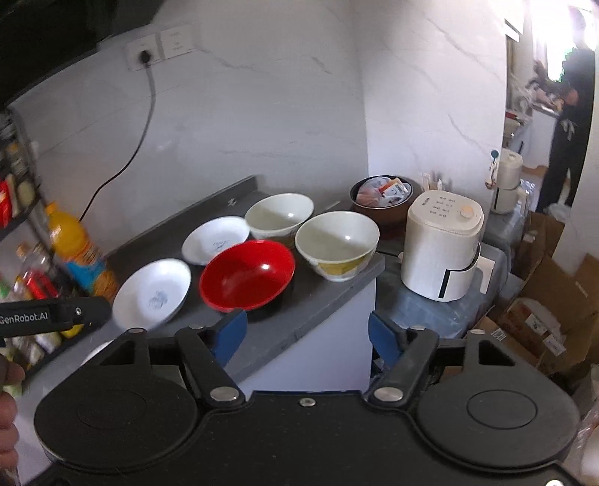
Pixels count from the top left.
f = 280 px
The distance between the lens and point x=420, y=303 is 76.6 centimeters.
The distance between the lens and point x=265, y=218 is 67.7 centimeters.
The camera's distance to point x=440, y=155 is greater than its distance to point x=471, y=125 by 16.5 centimeters.
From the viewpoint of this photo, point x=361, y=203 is 101.5 centimeters away.
